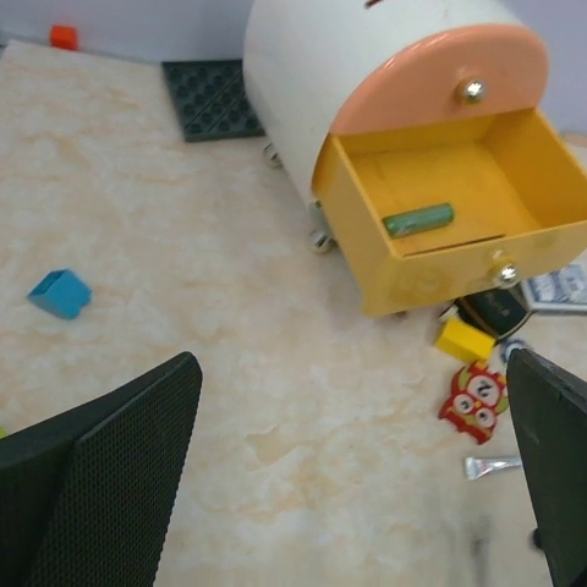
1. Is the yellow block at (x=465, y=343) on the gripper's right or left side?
It's right for the yellow block at (x=465, y=343).
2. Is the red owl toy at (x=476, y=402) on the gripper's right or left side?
It's right for the red owl toy at (x=476, y=402).
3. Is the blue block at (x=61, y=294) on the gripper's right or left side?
It's left for the blue block at (x=61, y=294).
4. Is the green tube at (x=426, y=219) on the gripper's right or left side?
It's right for the green tube at (x=426, y=219).
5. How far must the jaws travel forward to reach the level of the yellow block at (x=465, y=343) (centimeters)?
21.2cm from the fingertips.
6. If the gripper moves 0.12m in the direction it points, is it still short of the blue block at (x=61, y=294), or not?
Yes.
